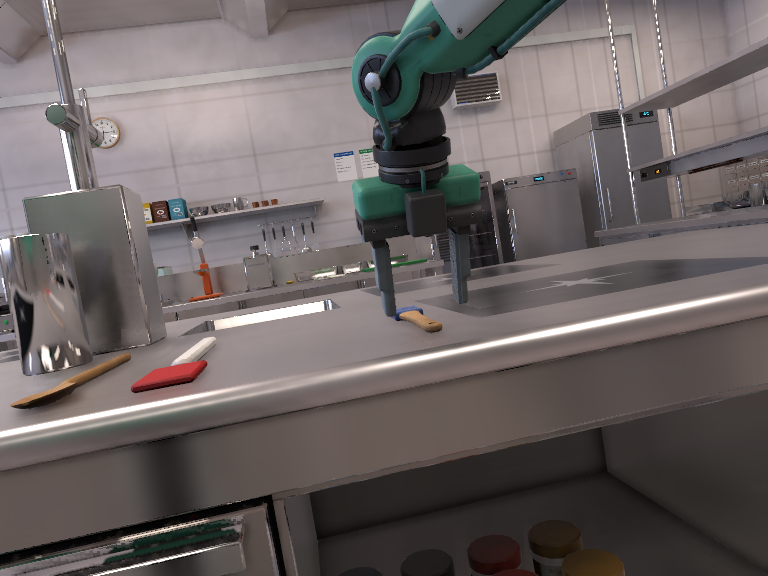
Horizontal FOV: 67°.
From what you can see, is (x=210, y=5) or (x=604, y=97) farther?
(x=604, y=97)

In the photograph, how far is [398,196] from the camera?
508mm

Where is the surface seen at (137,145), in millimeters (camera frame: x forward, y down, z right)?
(5750, -1414, -2446)

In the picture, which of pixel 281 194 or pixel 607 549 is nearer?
pixel 607 549

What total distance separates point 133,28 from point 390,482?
19.722 feet

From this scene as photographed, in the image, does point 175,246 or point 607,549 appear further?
point 175,246

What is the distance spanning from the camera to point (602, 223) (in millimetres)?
5741

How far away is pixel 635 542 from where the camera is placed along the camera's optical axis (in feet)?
2.89

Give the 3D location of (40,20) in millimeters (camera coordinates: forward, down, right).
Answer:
(5299, -2447, -3142)

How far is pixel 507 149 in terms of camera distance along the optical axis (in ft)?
20.79

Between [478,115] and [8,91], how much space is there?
468.0 cm

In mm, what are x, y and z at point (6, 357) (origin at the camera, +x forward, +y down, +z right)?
(1262, 151, -822)

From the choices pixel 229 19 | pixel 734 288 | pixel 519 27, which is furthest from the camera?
pixel 229 19

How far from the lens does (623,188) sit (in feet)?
18.68

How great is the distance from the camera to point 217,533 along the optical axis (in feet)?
1.56

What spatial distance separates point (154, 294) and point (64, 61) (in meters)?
0.42

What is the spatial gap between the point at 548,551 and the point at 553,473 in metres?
0.44

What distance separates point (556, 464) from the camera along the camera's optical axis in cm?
113.1

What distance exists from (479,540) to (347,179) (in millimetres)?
5552

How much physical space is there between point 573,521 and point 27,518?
2.699 feet

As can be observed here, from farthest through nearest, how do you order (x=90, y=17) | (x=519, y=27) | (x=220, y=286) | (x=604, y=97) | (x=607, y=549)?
(x=604, y=97)
(x=90, y=17)
(x=220, y=286)
(x=607, y=549)
(x=519, y=27)

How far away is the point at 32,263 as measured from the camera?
79.1cm

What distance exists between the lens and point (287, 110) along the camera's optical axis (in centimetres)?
596.3
